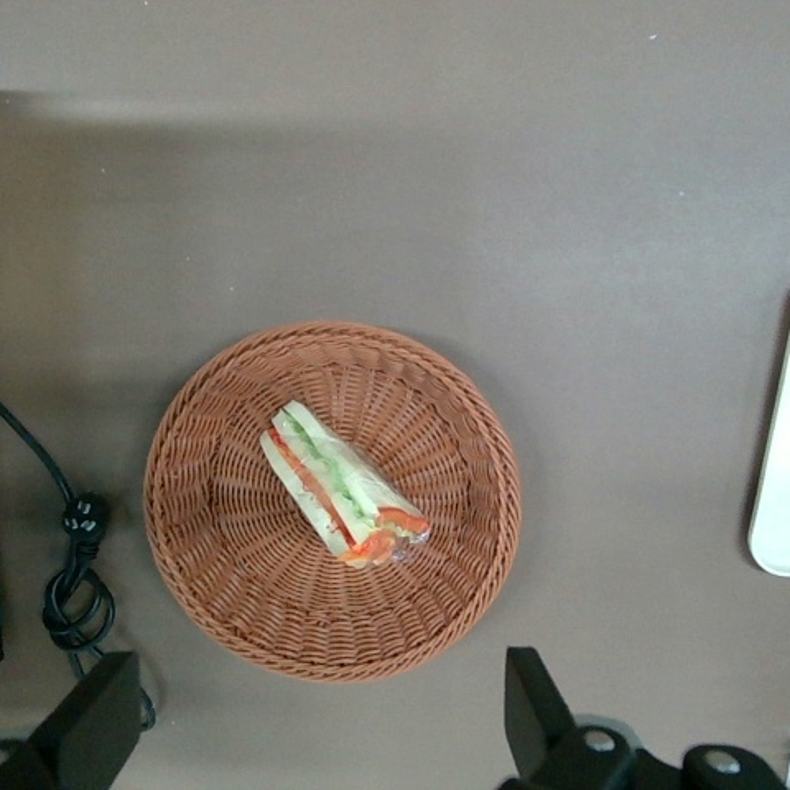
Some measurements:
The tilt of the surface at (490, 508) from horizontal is 63°.
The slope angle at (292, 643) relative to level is 56°.
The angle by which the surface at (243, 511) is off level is 1°.
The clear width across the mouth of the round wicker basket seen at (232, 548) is 27 cm.
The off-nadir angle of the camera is 9°.
